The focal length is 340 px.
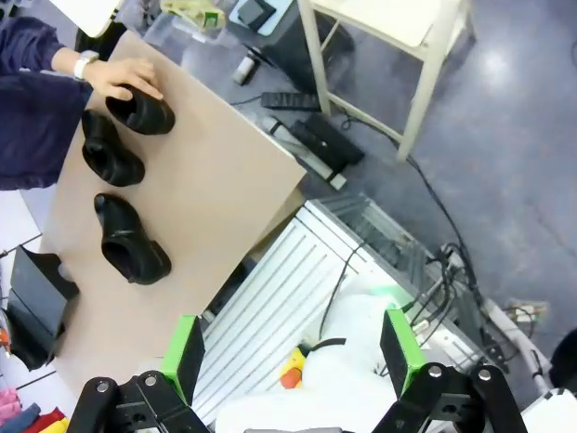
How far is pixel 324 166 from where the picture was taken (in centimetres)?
136.1

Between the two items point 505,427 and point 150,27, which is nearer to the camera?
point 505,427

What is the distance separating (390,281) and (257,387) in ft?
1.441

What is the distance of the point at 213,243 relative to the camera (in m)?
0.623

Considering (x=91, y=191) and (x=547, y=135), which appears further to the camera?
(x=547, y=135)

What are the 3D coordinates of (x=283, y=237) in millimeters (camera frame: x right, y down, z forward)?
(-10, 43, 705)

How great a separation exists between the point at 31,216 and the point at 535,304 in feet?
12.248

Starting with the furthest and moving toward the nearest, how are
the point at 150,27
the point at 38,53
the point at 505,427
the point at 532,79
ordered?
the point at 150,27 → the point at 532,79 → the point at 38,53 → the point at 505,427

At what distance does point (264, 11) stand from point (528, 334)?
1.542 meters

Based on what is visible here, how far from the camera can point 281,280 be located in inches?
28.61

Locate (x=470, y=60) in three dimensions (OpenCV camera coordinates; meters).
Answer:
(0.750, -0.647, 1.153)

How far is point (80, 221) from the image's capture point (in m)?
0.782

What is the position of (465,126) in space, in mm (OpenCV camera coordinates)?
(708, -363, 1201)

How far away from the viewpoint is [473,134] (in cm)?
118.7

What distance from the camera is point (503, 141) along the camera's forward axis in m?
1.139

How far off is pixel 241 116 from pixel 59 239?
69.0 cm

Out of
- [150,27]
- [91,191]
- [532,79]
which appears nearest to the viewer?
[91,191]

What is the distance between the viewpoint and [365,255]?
651mm

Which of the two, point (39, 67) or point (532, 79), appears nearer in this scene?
point (39, 67)

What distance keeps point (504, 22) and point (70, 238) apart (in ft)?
5.903

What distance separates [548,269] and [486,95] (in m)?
0.763

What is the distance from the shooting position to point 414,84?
125.9 cm

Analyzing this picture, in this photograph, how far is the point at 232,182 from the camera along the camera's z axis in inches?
23.40
